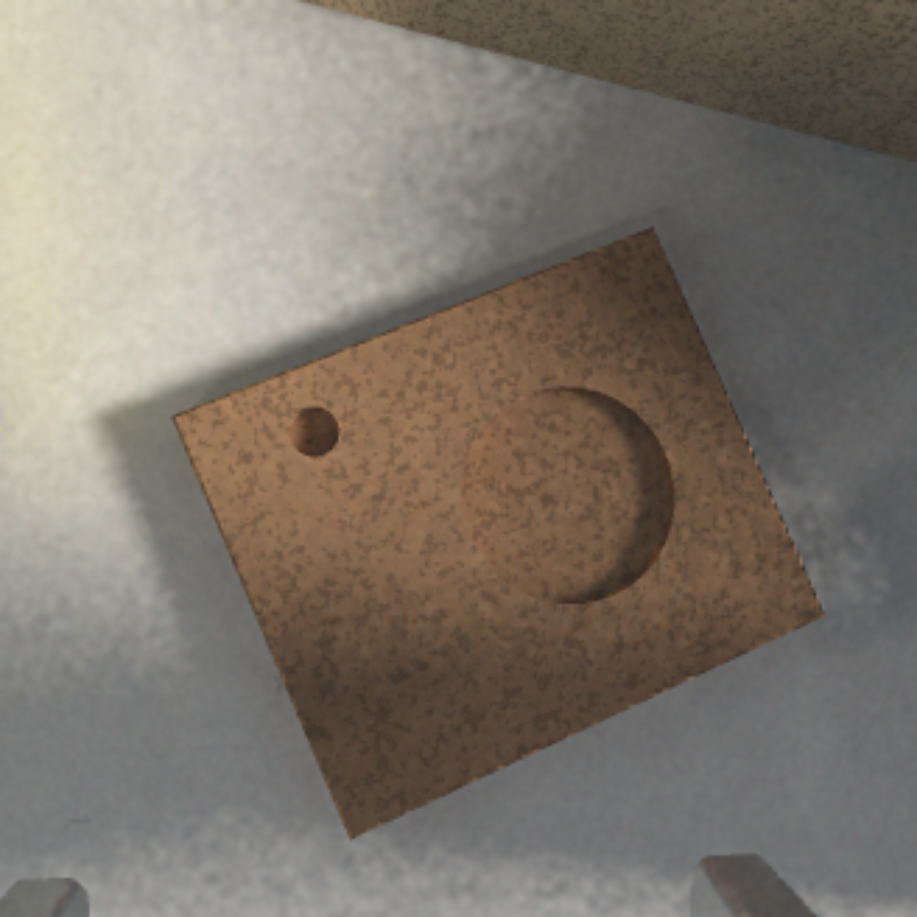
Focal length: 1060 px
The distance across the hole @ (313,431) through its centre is 0.007 metres.
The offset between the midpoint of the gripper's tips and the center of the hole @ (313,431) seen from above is 0.058 metres.
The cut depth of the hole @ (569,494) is 0.004 metres.
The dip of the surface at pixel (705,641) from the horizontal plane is 0 deg.
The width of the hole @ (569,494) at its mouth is 0.031 metres.
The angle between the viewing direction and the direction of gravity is 12 deg.
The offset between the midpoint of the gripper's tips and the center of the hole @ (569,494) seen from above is 0.057 metres.
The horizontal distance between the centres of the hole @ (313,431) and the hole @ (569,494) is 0.037 metres.
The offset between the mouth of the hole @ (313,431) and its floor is 0.004 metres.
